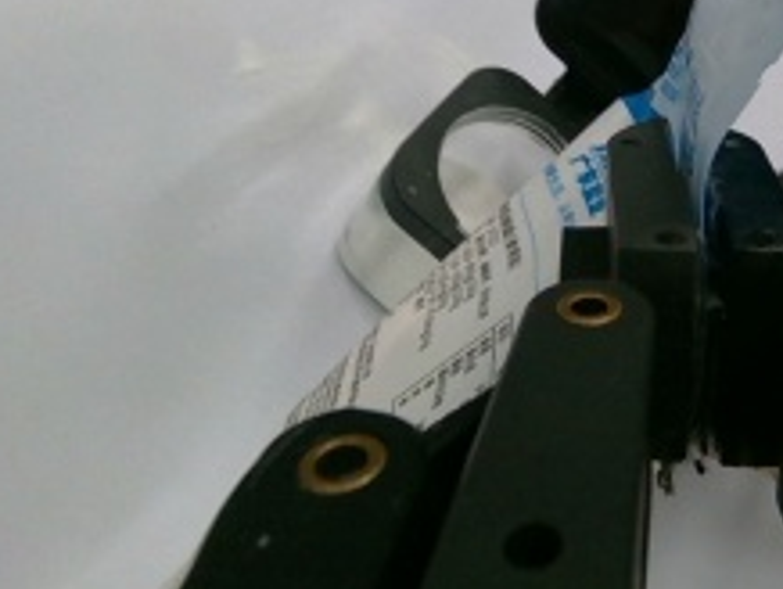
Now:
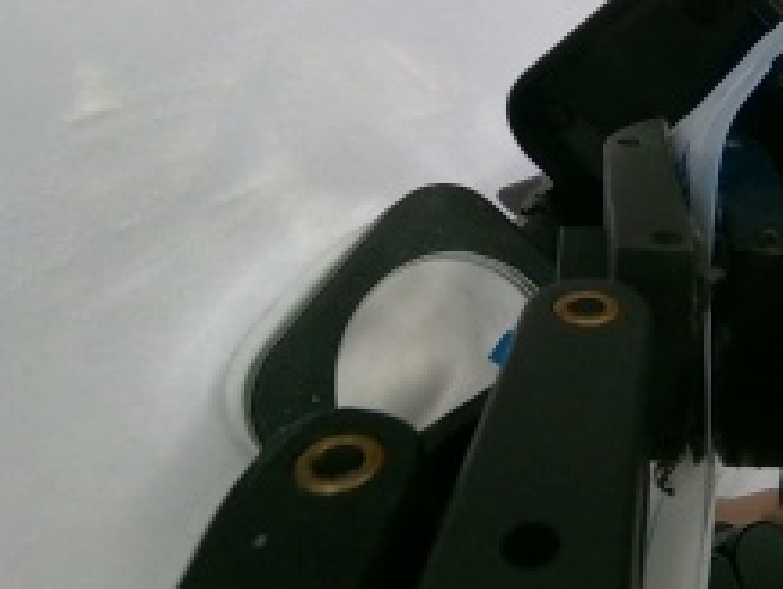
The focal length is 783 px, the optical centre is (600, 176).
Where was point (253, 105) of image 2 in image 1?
[352, 71]
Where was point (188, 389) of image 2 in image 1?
[316, 250]
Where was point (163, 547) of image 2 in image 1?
[303, 354]
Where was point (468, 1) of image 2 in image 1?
[494, 13]
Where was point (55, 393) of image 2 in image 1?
[230, 243]
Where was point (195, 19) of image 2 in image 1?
[312, 15]
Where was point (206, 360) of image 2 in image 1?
[327, 233]
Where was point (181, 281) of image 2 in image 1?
[309, 180]
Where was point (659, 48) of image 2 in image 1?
out of view
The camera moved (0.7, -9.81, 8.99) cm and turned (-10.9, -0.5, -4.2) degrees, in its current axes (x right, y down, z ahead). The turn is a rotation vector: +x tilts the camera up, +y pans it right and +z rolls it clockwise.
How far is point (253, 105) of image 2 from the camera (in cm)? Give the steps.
Match in image 1: (352, 71)
Lens distortion: small
Without the rotation = (352, 71) rotated by (10.9, 0.5, 4.2) degrees = (362, -105)
Shift in y = -105 - 105 = -210 px
Pixels from centre = -105 - 176 = -281 px
Depth = (focal length * move down - pixels from centre * move ahead) / shift = (783 * (-9.81) - (-281) * 8.99) / (-210) = (-7681.23 - (-2526.19)) / (-210) = -5155.04 / (-210) = 24.5 cm
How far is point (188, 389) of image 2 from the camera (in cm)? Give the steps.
Match in image 1: (316, 250)
Lens distortion: small
Without the rotation = (316, 250) rotated by (10.9, 0.5, 4.2) degrees = (324, 80)
Shift in y = 80 - 389 = -309 px
Pixels from centre = 80 - 176 = -96 px
Depth = (focal length * move down - pixels from centre * move ahead) / shift = (783 * (-9.81) - (-96) * 8.99) / (-309) = (-7681.23 - (-863.04)) / (-309) = -6818.19 / (-309) = 22.1 cm
